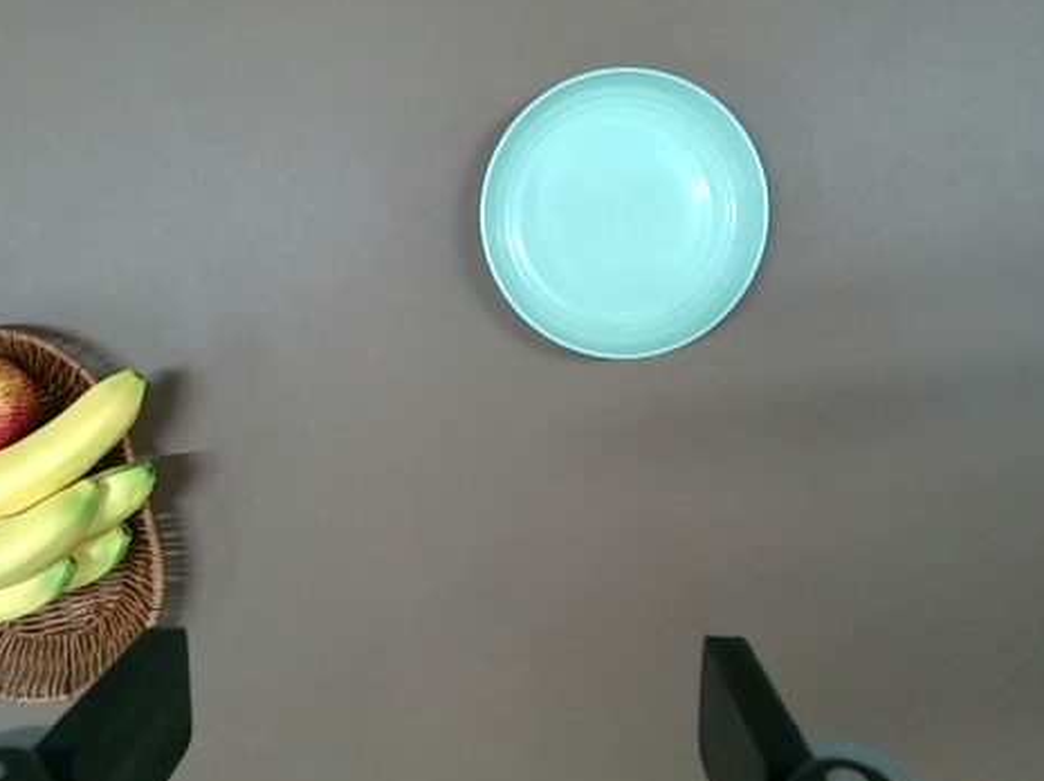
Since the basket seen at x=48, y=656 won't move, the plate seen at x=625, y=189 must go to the left in the image to meet it.
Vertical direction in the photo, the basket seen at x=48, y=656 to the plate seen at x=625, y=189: up.
